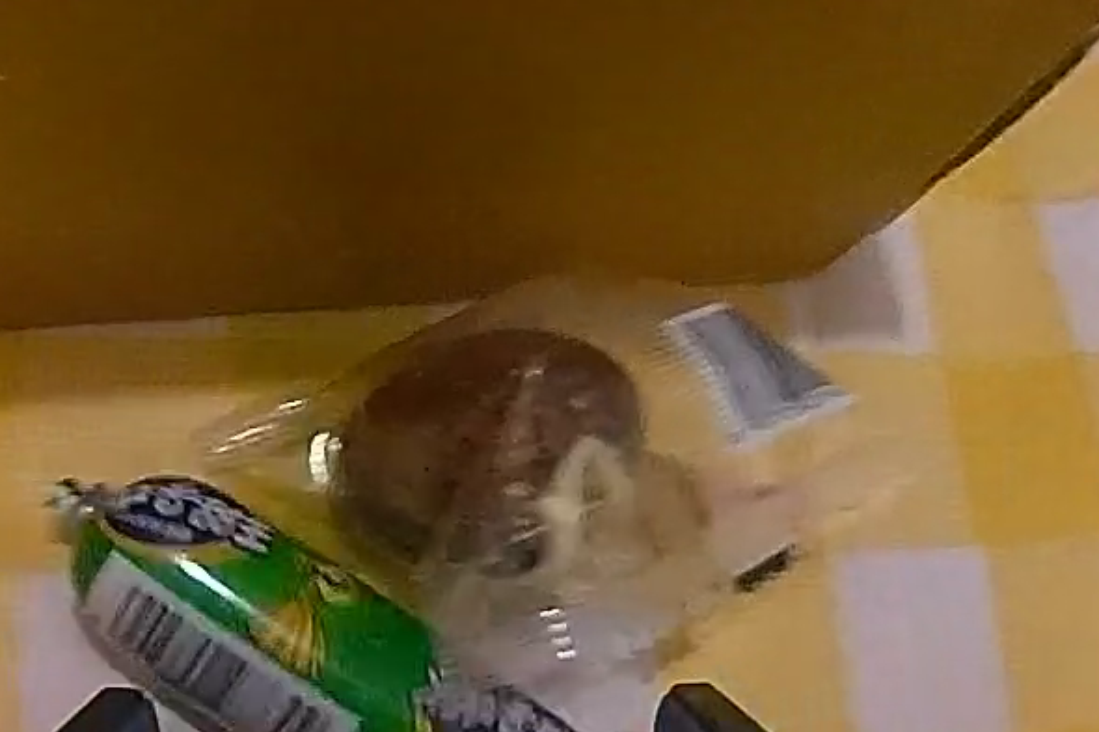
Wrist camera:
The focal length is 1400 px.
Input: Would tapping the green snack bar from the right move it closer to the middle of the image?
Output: no
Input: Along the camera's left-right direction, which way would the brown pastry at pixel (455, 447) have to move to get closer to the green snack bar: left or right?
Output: left
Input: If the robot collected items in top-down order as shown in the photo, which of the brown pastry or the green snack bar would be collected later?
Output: the green snack bar
